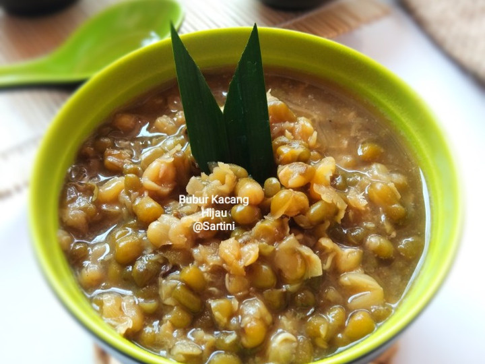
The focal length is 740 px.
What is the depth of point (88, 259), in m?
0.202
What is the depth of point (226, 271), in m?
0.195
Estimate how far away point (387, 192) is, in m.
0.210
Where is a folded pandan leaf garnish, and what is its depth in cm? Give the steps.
Location: (236, 117)
Edge pixels: (172, 27), (260, 182)
Span in pixels = sqrt((260 - 172)^2 + (182 - 27)^2) = 178 px
Physical span ≈ 5.0 cm
Distance = focal length * physical span / span in pixels = 740 * 5.0 / 178 = 20.8 cm
